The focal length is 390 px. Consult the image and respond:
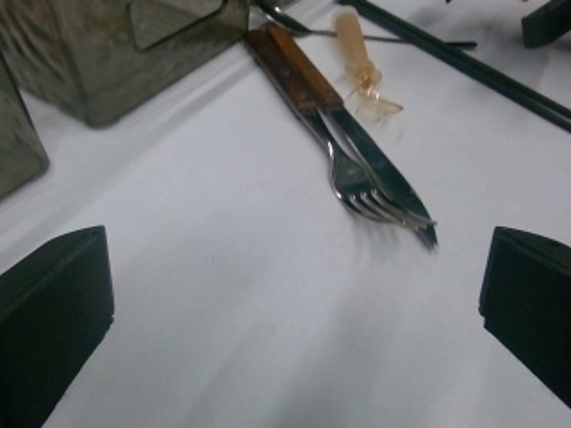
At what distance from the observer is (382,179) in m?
0.204

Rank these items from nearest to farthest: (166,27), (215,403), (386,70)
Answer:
(215,403) < (166,27) < (386,70)

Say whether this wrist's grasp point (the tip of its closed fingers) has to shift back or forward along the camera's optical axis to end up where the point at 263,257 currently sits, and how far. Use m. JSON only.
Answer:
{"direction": "forward", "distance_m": 0.057}

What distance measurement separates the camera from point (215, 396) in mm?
132

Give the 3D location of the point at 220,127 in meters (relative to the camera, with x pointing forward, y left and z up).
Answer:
(0.223, 0.038, 0.050)

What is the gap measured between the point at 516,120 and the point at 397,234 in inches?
5.58

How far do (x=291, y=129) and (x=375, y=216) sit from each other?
76 millimetres

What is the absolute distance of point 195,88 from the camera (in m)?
0.244

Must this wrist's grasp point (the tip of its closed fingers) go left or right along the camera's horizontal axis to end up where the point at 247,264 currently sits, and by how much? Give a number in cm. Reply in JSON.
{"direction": "left", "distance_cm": 1.9}

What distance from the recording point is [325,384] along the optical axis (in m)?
0.140

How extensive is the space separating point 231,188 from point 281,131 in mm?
54

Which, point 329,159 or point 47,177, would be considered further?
point 329,159

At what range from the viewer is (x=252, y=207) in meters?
0.188

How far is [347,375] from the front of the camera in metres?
0.143

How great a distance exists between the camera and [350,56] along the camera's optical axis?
0.272 m

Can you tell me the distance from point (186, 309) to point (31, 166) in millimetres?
104

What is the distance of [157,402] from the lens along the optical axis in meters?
0.128

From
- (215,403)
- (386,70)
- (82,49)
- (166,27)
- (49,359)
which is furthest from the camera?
(386,70)

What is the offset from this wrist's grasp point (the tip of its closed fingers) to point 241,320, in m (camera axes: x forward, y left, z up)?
(0.037, 0.019, -0.034)

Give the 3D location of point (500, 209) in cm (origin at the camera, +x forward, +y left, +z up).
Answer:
(20.7, -11.1, 0.2)

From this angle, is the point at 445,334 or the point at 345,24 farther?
the point at 345,24

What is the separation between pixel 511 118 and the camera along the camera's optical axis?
26.4 cm

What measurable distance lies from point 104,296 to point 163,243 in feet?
0.293

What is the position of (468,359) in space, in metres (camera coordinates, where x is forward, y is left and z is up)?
(0.153, -0.070, -0.056)

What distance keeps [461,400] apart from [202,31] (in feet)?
0.783

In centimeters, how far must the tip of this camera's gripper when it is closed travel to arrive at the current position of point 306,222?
7.3

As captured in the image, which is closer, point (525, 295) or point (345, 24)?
point (525, 295)
